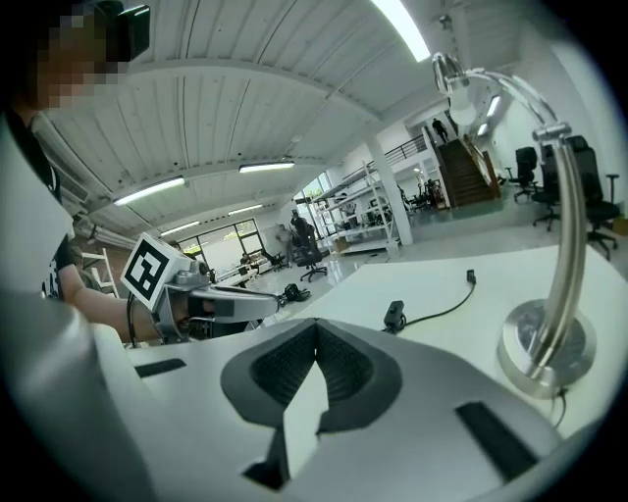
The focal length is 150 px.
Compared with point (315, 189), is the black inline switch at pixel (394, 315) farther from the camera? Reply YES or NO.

NO

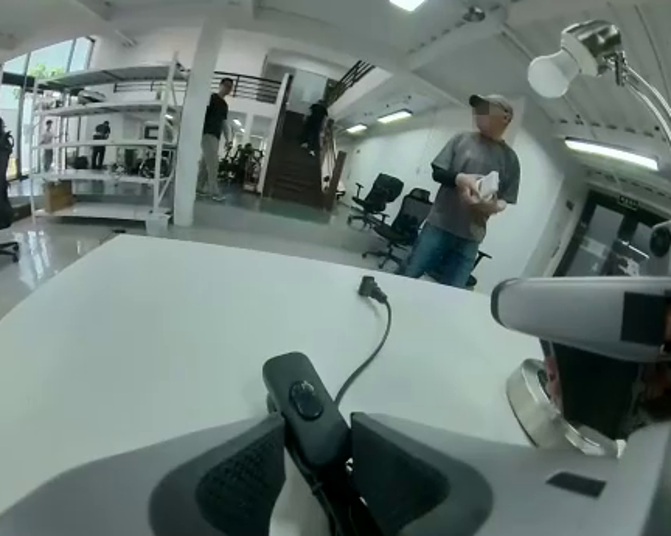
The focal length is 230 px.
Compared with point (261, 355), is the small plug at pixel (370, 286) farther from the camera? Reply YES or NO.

YES

